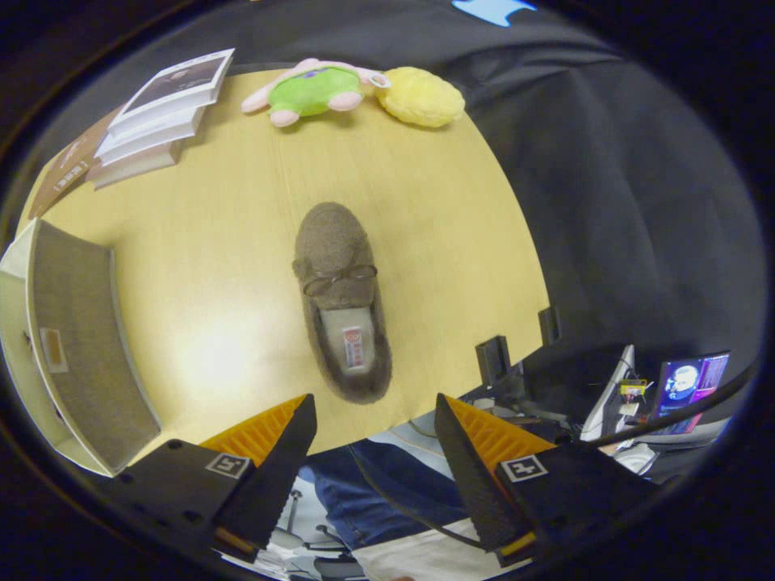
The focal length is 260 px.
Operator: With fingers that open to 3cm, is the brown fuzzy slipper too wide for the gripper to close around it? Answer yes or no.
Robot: yes
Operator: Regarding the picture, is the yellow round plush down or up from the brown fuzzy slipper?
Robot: up
